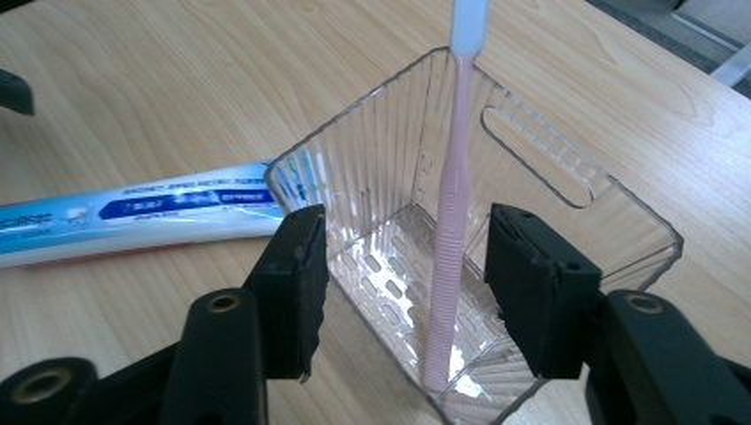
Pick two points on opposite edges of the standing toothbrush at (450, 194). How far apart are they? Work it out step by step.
Actual size ≈ 1.2 cm
Edges: (440, 194), (469, 196)
Size in the image = √((469 - 440)² + (196 - 194)²) = 29 px
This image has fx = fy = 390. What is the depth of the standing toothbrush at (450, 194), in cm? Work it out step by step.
Distance = focal length × actual size / size in the image = 390 × 1.2 / 29 = 16.1 cm
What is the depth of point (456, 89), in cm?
15.1
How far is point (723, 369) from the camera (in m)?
0.05
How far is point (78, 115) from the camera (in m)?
0.29
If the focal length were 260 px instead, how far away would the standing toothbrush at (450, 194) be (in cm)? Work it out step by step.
Distance = focal length × actual size / size in the image = 260 × 1.2 / 29 = 10.8 cm
